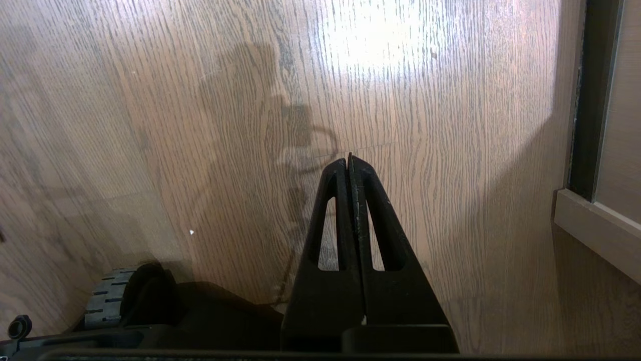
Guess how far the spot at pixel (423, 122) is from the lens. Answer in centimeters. Around 46.1 cm.
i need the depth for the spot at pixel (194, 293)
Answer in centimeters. Around 55.9 cm.
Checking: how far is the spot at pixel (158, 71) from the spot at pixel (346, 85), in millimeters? Around 255 mm.
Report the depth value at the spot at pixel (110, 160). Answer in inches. Around 18.8 in.
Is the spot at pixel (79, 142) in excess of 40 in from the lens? No.
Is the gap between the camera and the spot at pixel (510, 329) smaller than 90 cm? Yes.
